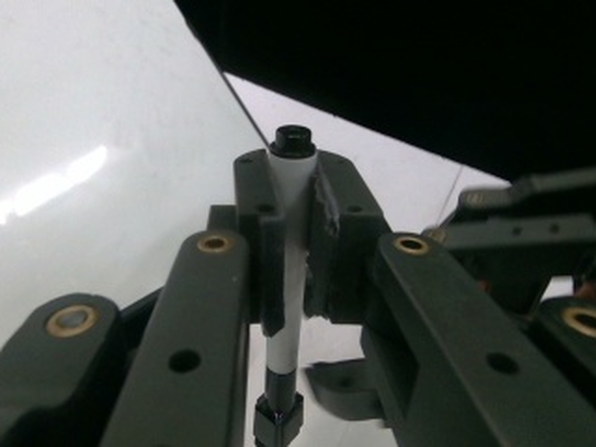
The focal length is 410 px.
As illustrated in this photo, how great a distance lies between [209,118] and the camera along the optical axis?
240mm

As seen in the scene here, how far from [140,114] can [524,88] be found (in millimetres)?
602

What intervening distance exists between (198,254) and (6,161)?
0.133 m

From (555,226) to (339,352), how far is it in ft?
0.504

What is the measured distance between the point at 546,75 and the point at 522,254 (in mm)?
602

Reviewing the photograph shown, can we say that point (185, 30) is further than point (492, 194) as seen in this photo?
Yes

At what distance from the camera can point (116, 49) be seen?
207 mm

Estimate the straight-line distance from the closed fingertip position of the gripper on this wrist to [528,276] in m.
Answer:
0.079

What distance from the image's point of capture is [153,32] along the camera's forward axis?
226 mm

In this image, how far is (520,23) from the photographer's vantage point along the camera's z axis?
0.585m

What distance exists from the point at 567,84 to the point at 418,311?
0.681 metres

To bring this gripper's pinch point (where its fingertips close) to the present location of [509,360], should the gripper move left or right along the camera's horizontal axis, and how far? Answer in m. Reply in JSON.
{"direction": "right", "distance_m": 0.033}

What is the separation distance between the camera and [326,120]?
0.456 m

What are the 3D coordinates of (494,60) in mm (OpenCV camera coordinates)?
(285, -239, 615)

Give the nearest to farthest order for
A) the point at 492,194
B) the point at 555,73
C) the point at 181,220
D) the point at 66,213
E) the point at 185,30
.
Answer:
the point at 492,194 < the point at 66,213 < the point at 181,220 < the point at 185,30 < the point at 555,73

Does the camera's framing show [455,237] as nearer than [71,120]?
Yes

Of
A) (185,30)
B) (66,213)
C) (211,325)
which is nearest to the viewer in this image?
(211,325)

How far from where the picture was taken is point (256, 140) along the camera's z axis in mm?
265

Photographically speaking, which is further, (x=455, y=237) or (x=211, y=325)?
(x=455, y=237)

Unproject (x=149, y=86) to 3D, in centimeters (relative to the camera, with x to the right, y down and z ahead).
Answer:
(-8.2, -7.5, 21.6)

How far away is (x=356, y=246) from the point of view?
3.61 inches

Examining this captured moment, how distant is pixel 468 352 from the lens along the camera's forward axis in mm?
57

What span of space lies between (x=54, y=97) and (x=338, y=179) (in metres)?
0.151

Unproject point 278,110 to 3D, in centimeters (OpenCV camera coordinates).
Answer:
(-2.3, -12.6, 45.2)

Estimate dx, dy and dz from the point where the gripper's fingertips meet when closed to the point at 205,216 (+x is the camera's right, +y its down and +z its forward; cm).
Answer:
(-4.6, 0.1, 11.2)

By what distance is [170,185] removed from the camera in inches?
8.22

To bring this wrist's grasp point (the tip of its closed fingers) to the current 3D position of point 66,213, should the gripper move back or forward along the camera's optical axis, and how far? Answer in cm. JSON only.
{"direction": "forward", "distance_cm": 6.0}
